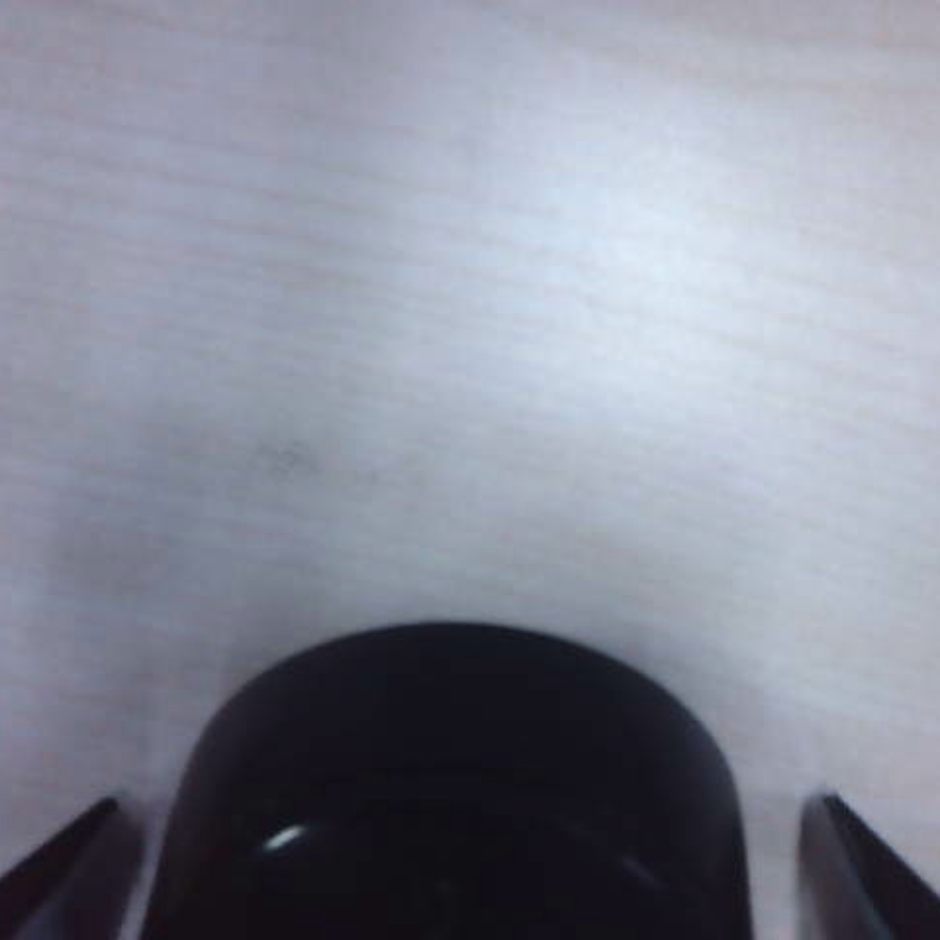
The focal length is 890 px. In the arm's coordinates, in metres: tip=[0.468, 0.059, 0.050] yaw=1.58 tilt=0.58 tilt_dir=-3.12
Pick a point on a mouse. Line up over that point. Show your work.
Mouse: pixel (443, 786)
Spot straight below the gripper: (472, 813)
Offset right in the picture: about 0.000 m
Offset up in the picture: about 0.010 m
Picture right, in the arm's axes = (cos(yaw), sin(yaw)) = (cos(1.58), sin(1.58)) = (-0.009, 1.000)
Picture up, in the arm's axes = (-sin(yaw), cos(yaw)) = (-1.000, -0.009)
Move = offset right * picture right + offset up * picture up = 0.000 * (-0.009, 1.000) + 0.010 * (-1.000, -0.009) = (-0.010, 0.000) m
Goal = tip + move = (0.468, 0.059) + (-0.010, 0.000) = (0.458, 0.059) m
Distance to move = sqrt((-0.010)^2 + 0.000^2) = 0.010 m
Lined up to begin with (within 0.02 m)? 0.010 < 0.02, so yes
